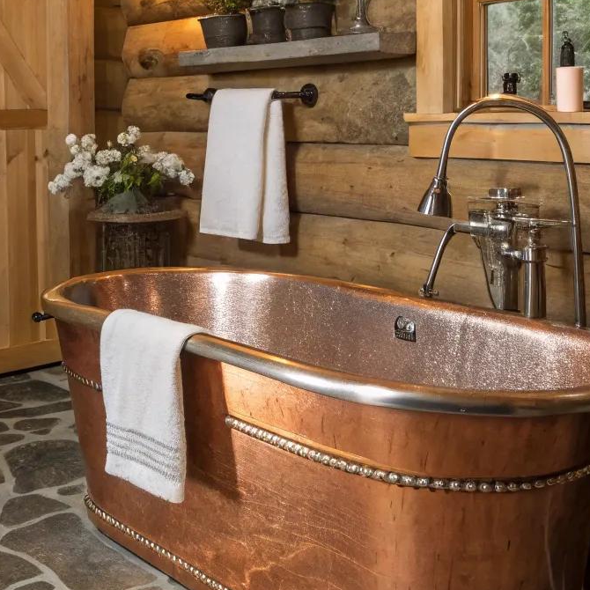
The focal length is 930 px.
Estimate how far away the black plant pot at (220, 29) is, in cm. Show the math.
Endpoints: (201, 31), (247, 31)
Actual size ≈ 16.4 cm
Apparent size = 247 − 201 = 46 px
Distance from the camera = focal length × actual size ÷ apparent size = 930 × 16.4 ÷ 46 = 331.6 cm
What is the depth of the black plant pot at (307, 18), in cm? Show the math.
Endpoints: (284, 20), (333, 20)
Actual size ≈ 15.6 cm
Apparent size = 333 − 284 = 49 px
Distance from the camera = focal length × actual size ÷ apparent size = 930 × 15.6 ÷ 49 = 296.1 cm
